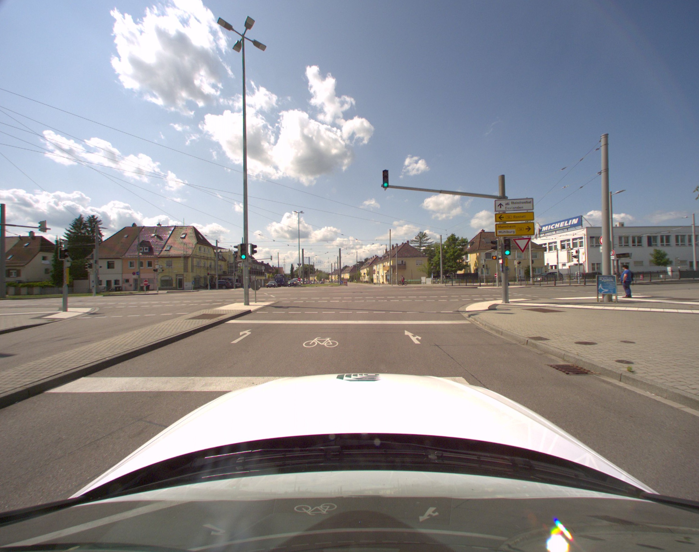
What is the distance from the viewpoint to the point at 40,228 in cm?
2011

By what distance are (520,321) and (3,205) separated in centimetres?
4156

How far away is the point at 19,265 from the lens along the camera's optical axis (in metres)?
47.4

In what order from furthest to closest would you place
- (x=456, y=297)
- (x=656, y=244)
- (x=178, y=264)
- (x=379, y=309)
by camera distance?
(x=656, y=244) > (x=178, y=264) > (x=456, y=297) > (x=379, y=309)

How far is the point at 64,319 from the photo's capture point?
425 inches

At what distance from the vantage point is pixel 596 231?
166 feet

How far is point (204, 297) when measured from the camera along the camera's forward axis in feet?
64.5

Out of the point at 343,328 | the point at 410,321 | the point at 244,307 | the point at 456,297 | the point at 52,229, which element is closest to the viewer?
the point at 343,328

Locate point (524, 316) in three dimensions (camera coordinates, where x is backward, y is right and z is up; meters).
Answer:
(-8.70, 5.64, -1.37)

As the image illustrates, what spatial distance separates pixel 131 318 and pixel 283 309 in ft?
18.5

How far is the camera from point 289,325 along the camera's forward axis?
8.10 meters

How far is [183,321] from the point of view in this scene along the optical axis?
26.8 ft

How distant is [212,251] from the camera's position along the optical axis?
56.9m

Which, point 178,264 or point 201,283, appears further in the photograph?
point 201,283

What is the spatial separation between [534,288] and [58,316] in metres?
29.9

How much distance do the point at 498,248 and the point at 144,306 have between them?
168 feet

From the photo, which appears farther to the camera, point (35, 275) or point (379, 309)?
point (35, 275)

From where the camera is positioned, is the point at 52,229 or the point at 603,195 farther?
the point at 52,229

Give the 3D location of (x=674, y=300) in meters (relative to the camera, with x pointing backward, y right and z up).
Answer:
(-11.97, 14.67, -1.17)

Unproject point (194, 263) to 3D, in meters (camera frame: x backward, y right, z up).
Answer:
(-49.97, -30.54, 2.07)

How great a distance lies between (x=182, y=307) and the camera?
45.9ft

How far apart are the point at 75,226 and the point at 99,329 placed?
106439mm

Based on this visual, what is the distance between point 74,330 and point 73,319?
12.8 ft
